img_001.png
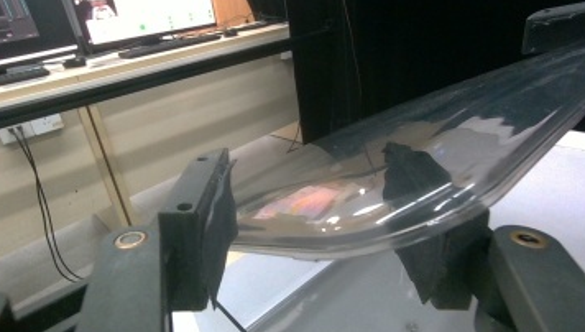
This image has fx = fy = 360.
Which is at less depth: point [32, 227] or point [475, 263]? Pretty sure it's point [475, 263].
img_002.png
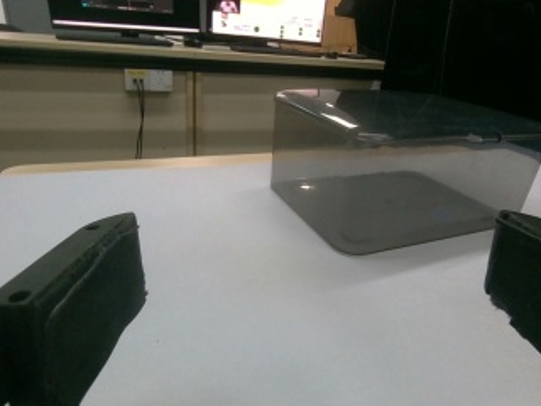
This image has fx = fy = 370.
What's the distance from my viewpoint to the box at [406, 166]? 27 centimetres from the camera.
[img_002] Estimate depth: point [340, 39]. The depth is 203 centimetres.
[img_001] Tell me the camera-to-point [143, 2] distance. About 147 centimetres.
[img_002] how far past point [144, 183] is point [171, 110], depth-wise Roughly 108 centimetres.
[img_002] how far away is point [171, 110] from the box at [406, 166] About 135 centimetres apart.
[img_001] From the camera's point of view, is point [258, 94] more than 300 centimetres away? No.
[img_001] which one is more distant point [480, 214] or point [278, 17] Point [278, 17], it's more distant.
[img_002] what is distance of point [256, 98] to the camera I'd say 161 centimetres.
